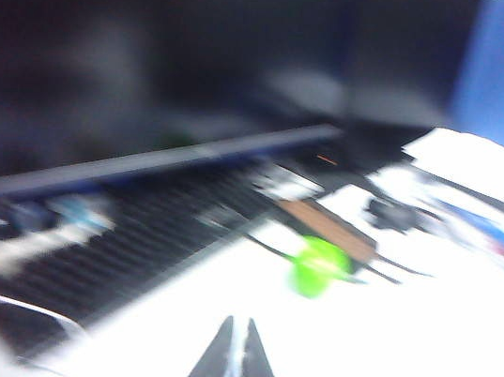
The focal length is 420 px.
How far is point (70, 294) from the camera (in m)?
0.52
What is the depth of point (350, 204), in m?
0.88
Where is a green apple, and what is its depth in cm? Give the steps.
Pixel: (320, 266)
Edges: (298, 293), (335, 246)
Apparent span = √((335 - 298)² + (293 - 246)²) = 60 px
True span ≈ 8.6 cm
Distance from the camera = focal length × true span / apparent span = 420 × 8.6 / 60 = 60.2 cm
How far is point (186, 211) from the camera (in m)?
0.69
